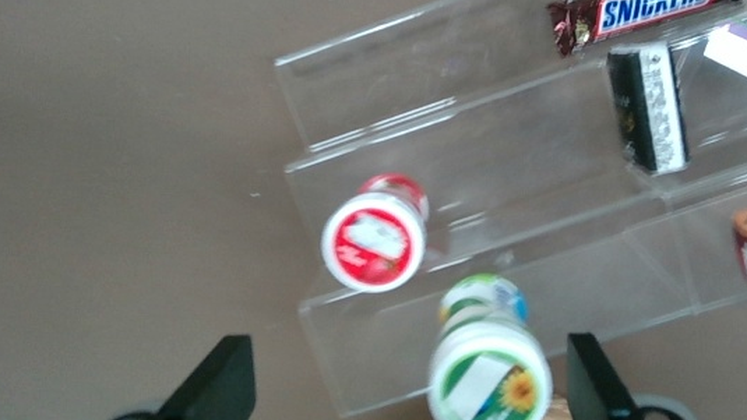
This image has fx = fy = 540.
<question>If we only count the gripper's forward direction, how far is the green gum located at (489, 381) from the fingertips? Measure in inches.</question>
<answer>The green gum located at (489, 381) is 3.1 inches ahead.</answer>
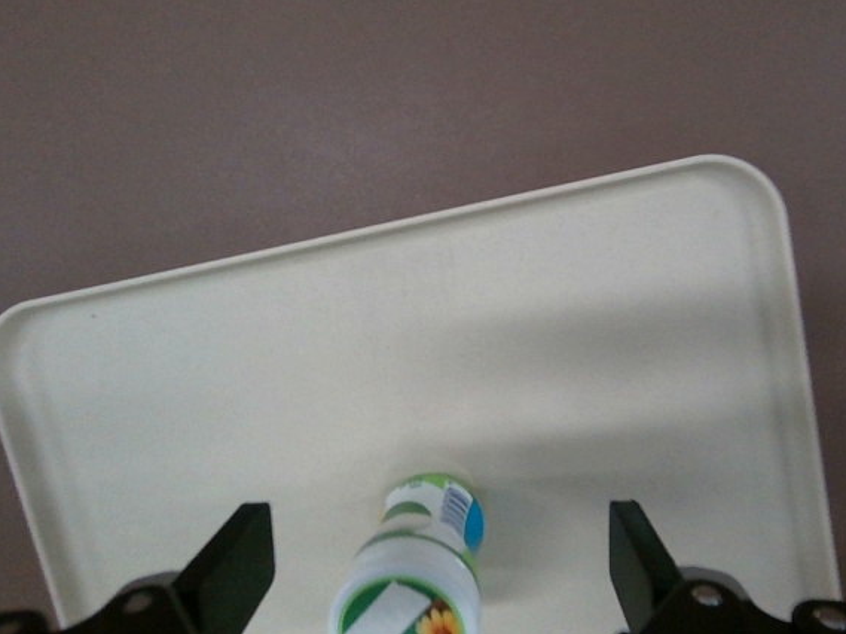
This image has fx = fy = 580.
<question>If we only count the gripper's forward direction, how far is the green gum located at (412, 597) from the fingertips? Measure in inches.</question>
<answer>The green gum located at (412, 597) is 1.6 inches ahead.</answer>
